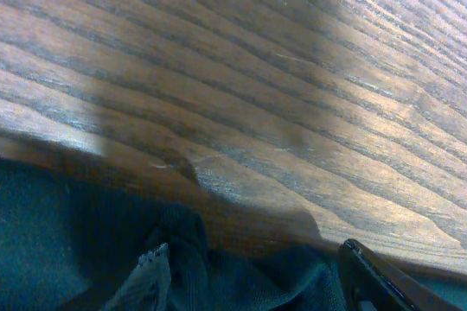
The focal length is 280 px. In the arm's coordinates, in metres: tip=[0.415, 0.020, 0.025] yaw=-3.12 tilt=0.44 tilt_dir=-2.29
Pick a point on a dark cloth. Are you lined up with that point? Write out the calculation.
Dark cloth: at (77, 238)
Where the gripper would land: (230, 220)
Offset right in the image ≈ -0.060 m
Offset up in the image ≈ 0.001 m
Image right, in the arm's axes = (cos(yaw), sin(yaw)) = (cos(-3.12), sin(-3.12)) = (-1.000, -0.022)
Image up, in the arm's axes = (-sin(yaw), cos(yaw)) = (0.022, -1.000)
Move = offset right * image right + offset up * image up = -0.060 * (-1.000, -0.022) + 0.001 * (0.022, -1.000) = (0.060, 0.000) m
Goal = tip + move = (0.415, 0.020) + (0.060, 0.000) = (0.475, 0.020) m
Length of the move = sqrt(0.060^2 + 0.000^2) = 0.060 m
Lined up (within 0.02 m)? 0.060 >= 0.02, so no
